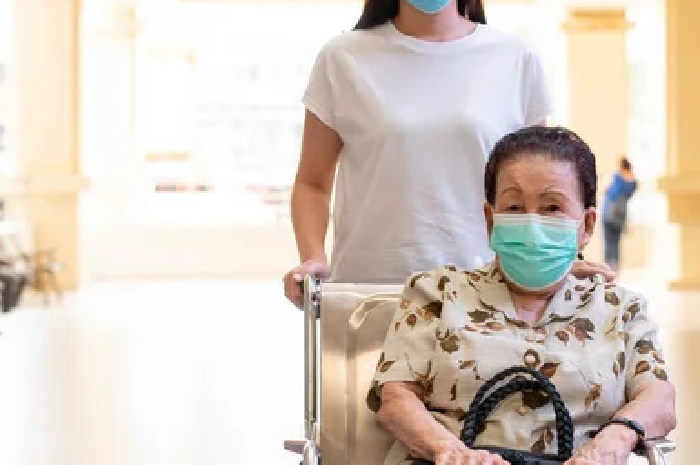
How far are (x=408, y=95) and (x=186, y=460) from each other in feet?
12.1

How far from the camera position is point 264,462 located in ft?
20.5

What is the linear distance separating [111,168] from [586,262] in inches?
935

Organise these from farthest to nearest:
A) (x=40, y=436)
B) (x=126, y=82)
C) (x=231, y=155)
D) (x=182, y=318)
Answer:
(x=231, y=155) > (x=126, y=82) > (x=182, y=318) > (x=40, y=436)

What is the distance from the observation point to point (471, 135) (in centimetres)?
286

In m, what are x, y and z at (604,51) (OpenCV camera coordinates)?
(3.90, -2.77, 23.73)

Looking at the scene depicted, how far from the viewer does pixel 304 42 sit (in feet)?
114

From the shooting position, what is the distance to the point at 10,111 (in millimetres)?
18776

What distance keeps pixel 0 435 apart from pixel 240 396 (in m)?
1.58

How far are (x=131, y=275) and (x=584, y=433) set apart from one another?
19842mm

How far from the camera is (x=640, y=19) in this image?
29.7 m

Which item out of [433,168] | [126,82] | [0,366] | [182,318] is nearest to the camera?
[433,168]

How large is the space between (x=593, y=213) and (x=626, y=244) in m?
21.3

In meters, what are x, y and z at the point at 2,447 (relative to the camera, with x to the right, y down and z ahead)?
(-1.50, 0.93, 6.70)

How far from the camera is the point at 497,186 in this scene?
8.58 ft

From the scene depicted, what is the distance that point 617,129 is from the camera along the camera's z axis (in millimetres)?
23802

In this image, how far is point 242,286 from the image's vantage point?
19.4 m

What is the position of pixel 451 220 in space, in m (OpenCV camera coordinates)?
(0.19, -0.02, 2.91)

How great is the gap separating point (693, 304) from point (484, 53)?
1329cm

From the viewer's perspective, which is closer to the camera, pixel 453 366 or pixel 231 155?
pixel 453 366

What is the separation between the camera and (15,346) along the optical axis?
11540mm

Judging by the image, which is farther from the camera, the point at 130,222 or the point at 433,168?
the point at 130,222
